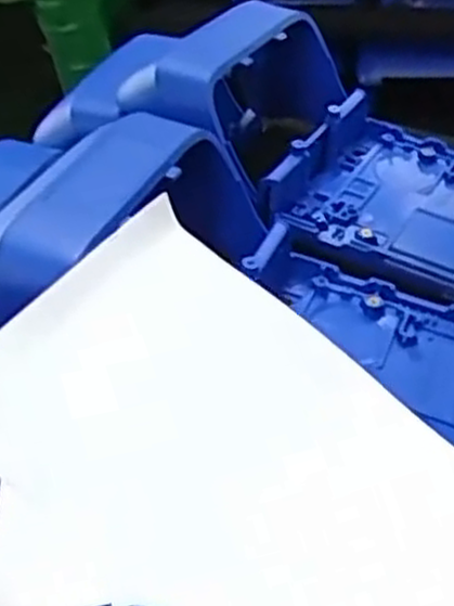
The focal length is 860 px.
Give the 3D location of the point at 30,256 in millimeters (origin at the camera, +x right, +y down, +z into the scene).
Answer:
(-45, -11, 205)

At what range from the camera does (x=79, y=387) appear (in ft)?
0.47

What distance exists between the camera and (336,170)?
318 mm

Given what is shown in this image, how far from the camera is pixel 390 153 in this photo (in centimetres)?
32.7

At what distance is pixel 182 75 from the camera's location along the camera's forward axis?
0.28 m

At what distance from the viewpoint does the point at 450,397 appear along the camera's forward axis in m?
0.23

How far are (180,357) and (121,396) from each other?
1.1cm

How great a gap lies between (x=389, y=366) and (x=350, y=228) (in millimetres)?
63

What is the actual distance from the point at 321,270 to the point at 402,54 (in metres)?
0.24

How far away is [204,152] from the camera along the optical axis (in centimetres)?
24.9

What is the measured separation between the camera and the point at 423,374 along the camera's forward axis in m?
0.24

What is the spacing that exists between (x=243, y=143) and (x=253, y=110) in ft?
0.07

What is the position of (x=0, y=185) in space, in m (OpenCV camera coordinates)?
(-0.066, -0.035, 0.258)

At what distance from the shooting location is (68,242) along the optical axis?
20.7 centimetres

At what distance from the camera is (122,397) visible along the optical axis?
14.4 centimetres

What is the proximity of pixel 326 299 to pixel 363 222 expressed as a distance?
4.4 centimetres

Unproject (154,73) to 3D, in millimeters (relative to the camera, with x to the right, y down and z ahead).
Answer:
(-24, -76, 286)
